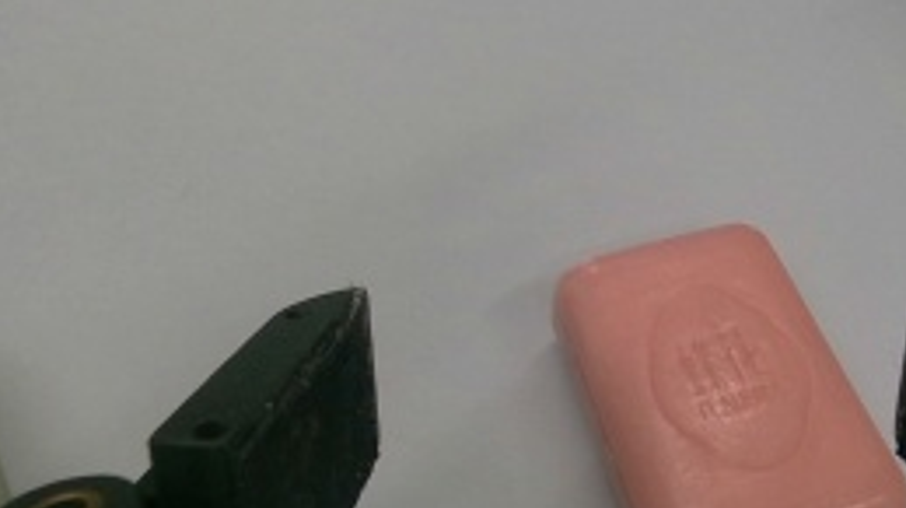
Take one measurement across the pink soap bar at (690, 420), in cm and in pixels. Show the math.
Physical span: about 5.0 cm
Endpoints: (611, 451), (836, 364)
Span in the image = sqrt((836 - 611)^2 + (451 - 364)^2) = 241 px
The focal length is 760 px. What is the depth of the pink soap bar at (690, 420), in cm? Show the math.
Depth = focal length * physical span / span in the image = 760 * 5.0 / 241 = 15.8 cm
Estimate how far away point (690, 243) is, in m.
0.172
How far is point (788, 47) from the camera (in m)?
0.250
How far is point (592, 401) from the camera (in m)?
0.159
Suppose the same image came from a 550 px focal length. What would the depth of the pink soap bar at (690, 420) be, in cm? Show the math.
Depth = focal length * physical span / span in the image = 550 * 5.0 / 241 = 11.4 cm
